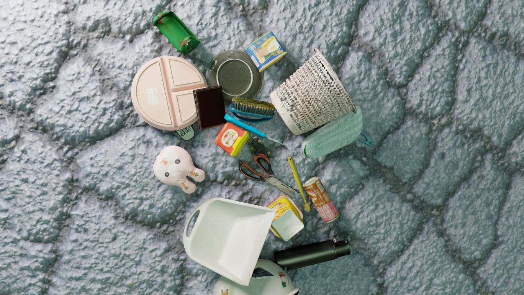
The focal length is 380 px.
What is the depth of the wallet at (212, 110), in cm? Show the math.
Edges: (207, 87), (213, 126)
Physical size parallel to the image plane: about 12.1 cm
Size in pixels = sqrt((213 - 207)^2 + (126 - 87)^2) = 39 px
Distance = focal length * physical size / size in pixels = 380 * 12.1 / 39 = 117.9 cm
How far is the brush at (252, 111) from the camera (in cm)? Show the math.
Edges: (229, 107), (274, 114)
Physical size parallel to the image plane: about 14.2 cm
Size in pixels = sqrt((274 - 229)^2 + (114 - 107)^2) = 46 px
Distance = focal length * physical size / size in pixels = 380 * 14.2 / 46 = 117.3 cm
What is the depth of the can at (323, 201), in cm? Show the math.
Edges: (308, 179), (333, 220)
Physical size parallel to the image plane: about 15.6 cm
Size in pixels = sqrt((333 - 308)^2 + (220 - 179)^2) = 48 px
Distance = focal length * physical size / size in pixels = 380 * 15.6 / 48 = 123.5 cm
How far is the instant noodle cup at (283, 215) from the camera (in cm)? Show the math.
Edges: (271, 202), (296, 233)
Physical size parallel to the image plane: about 12.6 cm
Size in pixels = sqrt((296 - 271)^2 + (233 - 202)^2) = 40 px
Distance = focal length * physical size / size in pixels = 380 * 12.6 / 40 = 119.7 cm
